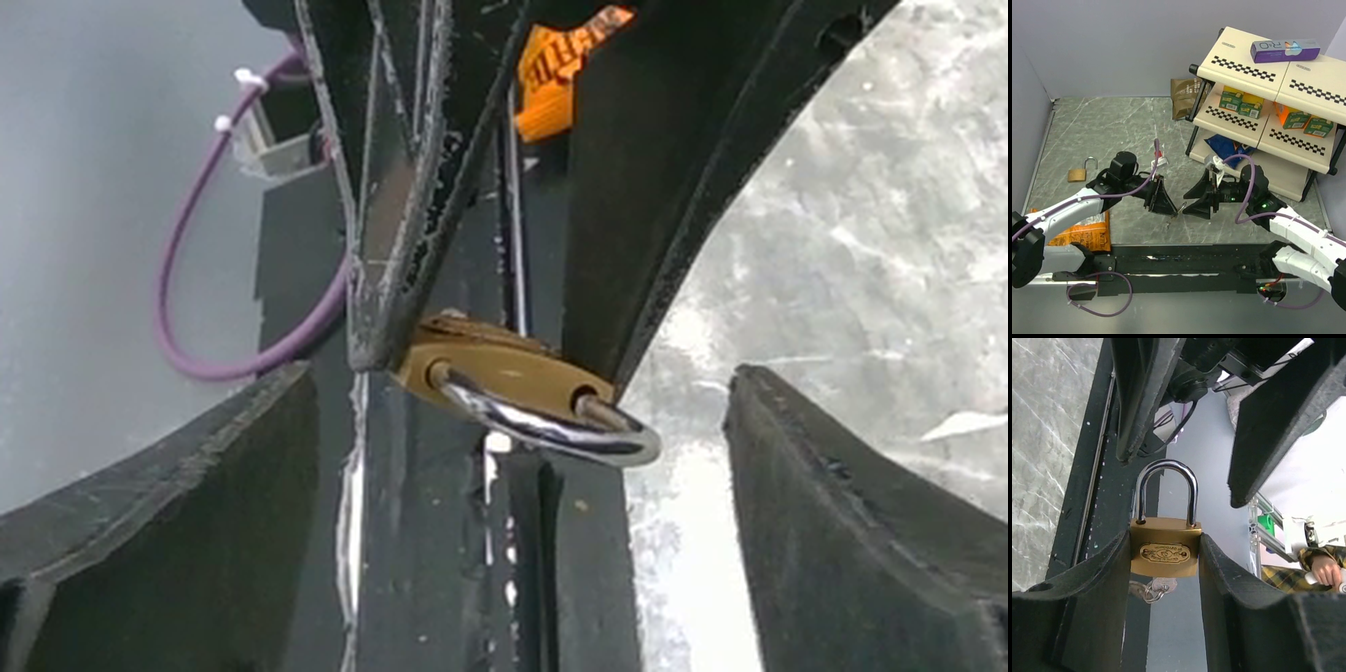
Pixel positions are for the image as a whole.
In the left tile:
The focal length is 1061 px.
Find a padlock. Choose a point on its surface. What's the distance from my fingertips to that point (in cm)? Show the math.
Where the fingertips would meet: pixel (521, 389), depth ≈ 14.9 cm
Padlock: pixel (488, 375), depth ≈ 17.2 cm
Ahead = object depth − fingertip depth = 17.2 − 14.9 = 2.3 cm
Right of the fingertips ≈ -0.6 cm
Down from the fingertips ≈ 0.1 cm
Straight-line distance = √(ahead² + right² + down²) = √(2.3² + (-0.6)² + 0.1²) = 2.4 cm
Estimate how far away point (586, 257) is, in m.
0.197
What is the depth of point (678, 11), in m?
0.193
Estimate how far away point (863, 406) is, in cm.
35.0
